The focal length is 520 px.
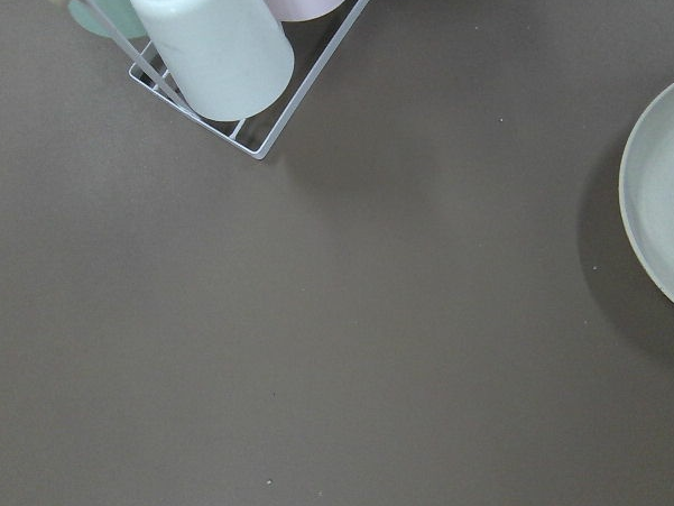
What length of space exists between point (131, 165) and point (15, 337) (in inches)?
6.52

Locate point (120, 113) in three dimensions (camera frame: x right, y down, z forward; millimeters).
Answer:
(-179, -115, 435)

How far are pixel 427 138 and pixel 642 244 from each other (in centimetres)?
16.9

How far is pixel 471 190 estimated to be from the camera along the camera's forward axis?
0.39 meters

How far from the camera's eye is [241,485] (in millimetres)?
380

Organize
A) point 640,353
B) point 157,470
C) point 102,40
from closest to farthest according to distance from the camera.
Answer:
point 640,353 < point 157,470 < point 102,40

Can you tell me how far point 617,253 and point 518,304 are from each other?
3.13 inches

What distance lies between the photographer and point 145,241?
0.42 m

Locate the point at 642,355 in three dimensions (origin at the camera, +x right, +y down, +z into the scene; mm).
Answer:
(213, 71, 361)

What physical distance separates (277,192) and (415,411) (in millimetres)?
194

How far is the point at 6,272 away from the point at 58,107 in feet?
0.47

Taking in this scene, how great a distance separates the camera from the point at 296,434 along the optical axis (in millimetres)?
381

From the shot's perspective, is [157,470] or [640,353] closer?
[640,353]

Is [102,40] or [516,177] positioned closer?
[516,177]

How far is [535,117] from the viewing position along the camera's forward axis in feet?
1.29

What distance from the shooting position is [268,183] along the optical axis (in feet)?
1.35

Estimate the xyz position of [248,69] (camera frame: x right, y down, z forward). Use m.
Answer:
(-0.051, -0.105, 0.301)

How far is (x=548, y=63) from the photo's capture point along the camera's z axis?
399 mm

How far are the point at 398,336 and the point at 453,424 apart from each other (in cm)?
7.3

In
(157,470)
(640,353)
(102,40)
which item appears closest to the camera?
(640,353)

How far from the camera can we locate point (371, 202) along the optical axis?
1.309ft

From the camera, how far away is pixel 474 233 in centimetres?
38.7

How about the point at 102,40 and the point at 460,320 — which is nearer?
the point at 460,320
